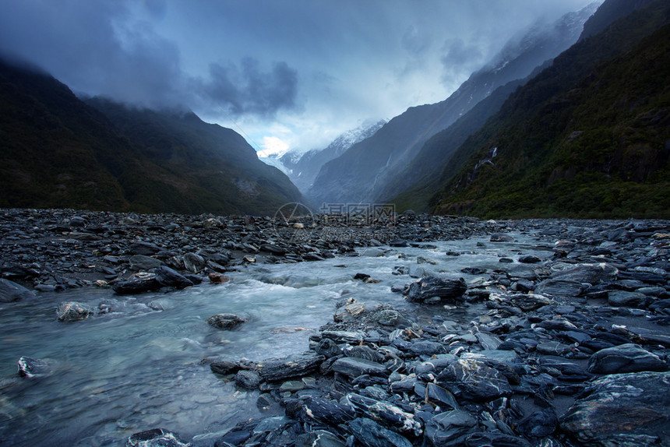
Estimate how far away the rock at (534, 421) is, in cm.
239.6
